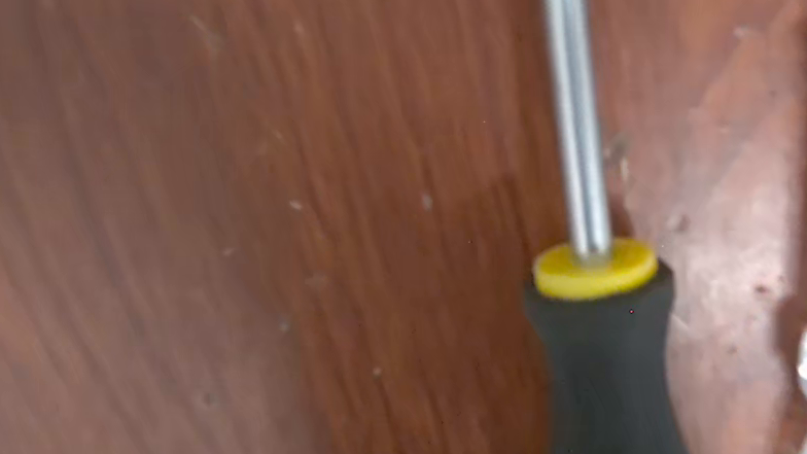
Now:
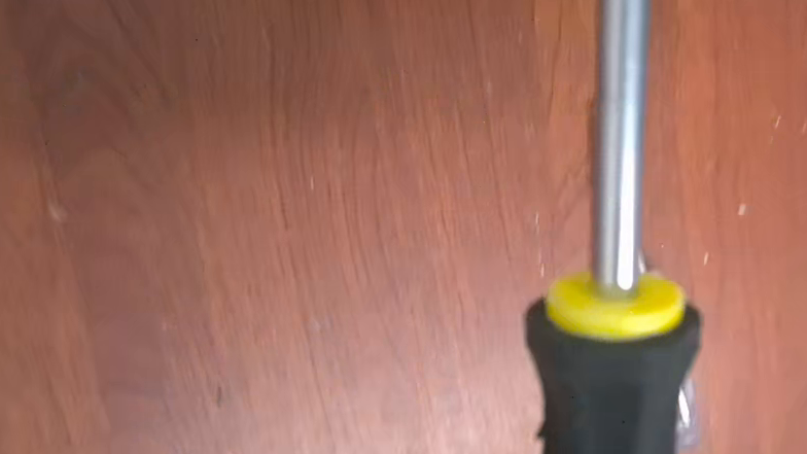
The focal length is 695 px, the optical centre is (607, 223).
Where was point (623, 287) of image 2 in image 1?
moved
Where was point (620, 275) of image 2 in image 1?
moved
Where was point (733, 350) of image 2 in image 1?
out of view
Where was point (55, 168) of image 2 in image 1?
out of view
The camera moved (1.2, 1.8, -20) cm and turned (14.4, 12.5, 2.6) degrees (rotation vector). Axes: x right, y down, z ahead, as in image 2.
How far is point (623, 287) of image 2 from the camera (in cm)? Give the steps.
Same point in image 1: it moved, so can't triangulate
Depth by eye ≈ 7.6 cm
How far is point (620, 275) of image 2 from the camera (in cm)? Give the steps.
Same point in image 1: it moved, so can't triangulate
Depth by eye ≈ 7.6 cm
